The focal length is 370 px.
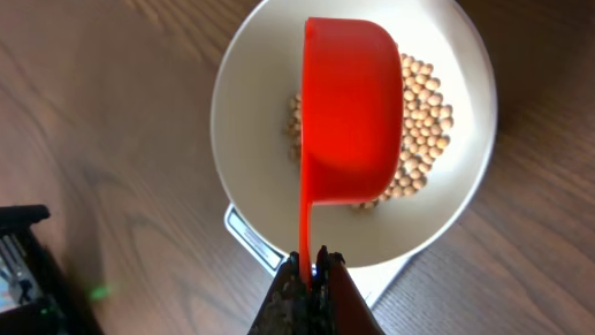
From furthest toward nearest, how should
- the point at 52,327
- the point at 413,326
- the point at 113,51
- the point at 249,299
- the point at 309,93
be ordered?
the point at 52,327, the point at 113,51, the point at 249,299, the point at 413,326, the point at 309,93

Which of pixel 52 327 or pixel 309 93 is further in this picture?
pixel 52 327

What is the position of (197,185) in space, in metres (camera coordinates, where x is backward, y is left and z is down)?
(-0.391, 0.104, 0.019)

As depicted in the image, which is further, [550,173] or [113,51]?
[113,51]

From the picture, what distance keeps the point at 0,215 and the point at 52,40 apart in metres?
0.399

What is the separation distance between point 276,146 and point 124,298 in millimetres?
325

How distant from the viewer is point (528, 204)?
9.58 inches

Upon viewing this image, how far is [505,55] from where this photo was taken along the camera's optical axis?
0.246 meters

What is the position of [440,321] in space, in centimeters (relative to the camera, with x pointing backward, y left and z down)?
(-27.5, -10.5, 11.3)

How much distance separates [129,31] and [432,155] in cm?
38.1

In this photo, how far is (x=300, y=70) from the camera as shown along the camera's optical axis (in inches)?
10.56

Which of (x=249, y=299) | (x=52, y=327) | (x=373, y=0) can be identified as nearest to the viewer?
(x=373, y=0)

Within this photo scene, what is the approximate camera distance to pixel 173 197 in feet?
1.349

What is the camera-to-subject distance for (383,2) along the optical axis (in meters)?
0.213

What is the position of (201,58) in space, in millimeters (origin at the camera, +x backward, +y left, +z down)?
(-380, 98, -112)

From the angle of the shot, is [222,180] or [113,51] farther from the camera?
[113,51]

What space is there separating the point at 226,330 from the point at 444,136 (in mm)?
289

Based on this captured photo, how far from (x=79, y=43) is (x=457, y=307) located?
53.1 centimetres

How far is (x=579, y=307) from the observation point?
232mm

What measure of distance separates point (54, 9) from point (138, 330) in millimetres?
449

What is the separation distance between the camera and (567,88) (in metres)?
0.230

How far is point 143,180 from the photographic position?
435mm

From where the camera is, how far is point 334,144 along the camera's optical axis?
0.089 metres
